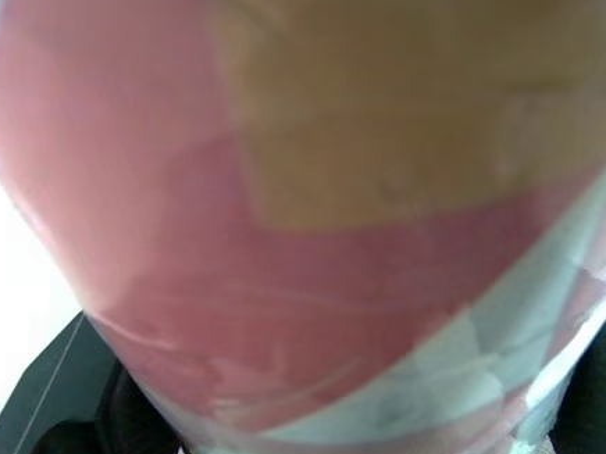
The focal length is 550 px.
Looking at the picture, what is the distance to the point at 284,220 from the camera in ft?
0.156

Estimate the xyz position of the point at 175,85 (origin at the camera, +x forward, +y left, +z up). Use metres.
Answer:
(0.042, 0.010, 0.011)

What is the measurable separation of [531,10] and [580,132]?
1.3cm

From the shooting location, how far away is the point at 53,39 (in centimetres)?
4.3

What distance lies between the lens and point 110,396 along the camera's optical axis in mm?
65

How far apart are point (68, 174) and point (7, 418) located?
3.3 cm

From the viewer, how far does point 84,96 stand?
0.147 ft

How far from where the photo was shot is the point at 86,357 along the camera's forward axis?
69 millimetres

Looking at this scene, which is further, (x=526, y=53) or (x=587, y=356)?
(x=587, y=356)

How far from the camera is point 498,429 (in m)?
0.063

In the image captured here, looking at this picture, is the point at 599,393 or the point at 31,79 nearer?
the point at 31,79

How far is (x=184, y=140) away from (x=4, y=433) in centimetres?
4.3

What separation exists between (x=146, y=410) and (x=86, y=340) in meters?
0.012

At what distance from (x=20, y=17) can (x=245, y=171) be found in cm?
2.2

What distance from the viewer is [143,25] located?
40 mm

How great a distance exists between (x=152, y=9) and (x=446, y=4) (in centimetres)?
2.2

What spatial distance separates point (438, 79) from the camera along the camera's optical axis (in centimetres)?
4.1

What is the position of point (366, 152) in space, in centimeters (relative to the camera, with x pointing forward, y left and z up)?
(4.4, -0.5, 0.6)

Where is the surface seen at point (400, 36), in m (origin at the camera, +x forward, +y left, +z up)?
(0.039, -0.007, 0.014)

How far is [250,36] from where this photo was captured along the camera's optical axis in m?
0.039
